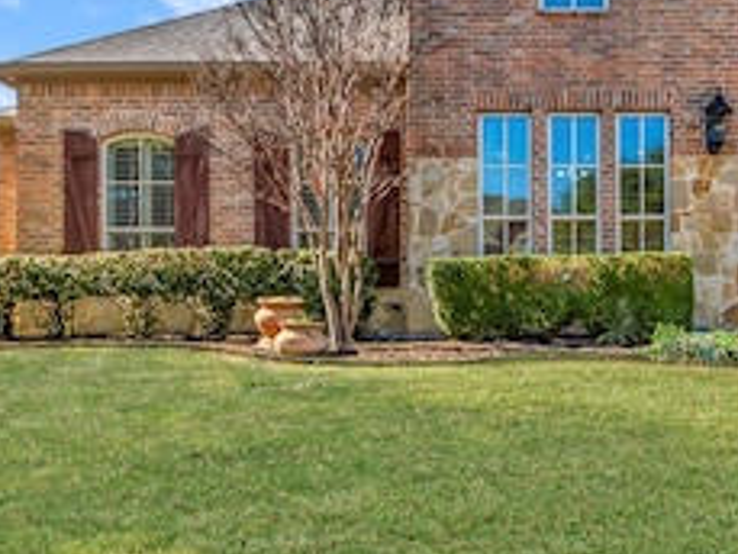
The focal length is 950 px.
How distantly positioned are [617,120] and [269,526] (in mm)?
8512

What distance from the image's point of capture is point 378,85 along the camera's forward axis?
12.9m

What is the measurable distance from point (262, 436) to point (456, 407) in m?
1.55

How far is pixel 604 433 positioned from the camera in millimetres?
6658

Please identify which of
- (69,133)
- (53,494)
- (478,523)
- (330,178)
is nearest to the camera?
(478,523)

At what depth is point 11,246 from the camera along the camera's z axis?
1598 cm

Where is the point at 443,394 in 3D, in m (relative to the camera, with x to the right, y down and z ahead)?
(0.66, 1.01, 8.11)

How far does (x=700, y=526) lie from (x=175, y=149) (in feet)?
36.8

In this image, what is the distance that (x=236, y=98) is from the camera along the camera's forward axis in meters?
13.1

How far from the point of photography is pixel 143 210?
14918 millimetres

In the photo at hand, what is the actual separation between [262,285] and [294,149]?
7.15 ft

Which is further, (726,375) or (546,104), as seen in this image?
(546,104)

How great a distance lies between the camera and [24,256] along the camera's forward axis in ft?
47.4

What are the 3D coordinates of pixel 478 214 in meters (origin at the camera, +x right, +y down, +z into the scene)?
(1.47, -0.80, 12.43)

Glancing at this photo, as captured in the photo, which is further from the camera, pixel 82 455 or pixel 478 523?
pixel 82 455

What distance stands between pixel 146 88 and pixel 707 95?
7.99 metres

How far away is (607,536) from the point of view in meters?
4.85

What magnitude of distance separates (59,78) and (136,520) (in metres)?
10.8

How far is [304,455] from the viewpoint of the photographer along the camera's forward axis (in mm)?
6547

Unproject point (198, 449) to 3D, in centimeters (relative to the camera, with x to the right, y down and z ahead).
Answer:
(-111, 119, 680)

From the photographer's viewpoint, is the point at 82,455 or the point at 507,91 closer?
the point at 82,455

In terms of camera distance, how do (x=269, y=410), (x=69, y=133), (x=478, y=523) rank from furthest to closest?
(x=69, y=133) > (x=269, y=410) > (x=478, y=523)

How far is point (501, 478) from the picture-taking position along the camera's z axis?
584cm
